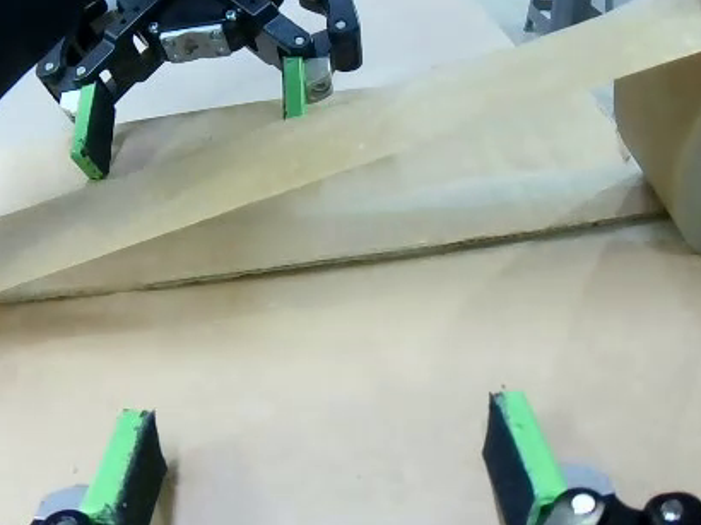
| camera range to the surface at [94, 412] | 17 centimetres |
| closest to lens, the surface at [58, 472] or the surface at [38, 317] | the surface at [58, 472] |
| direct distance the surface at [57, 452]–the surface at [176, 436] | 4 centimetres |
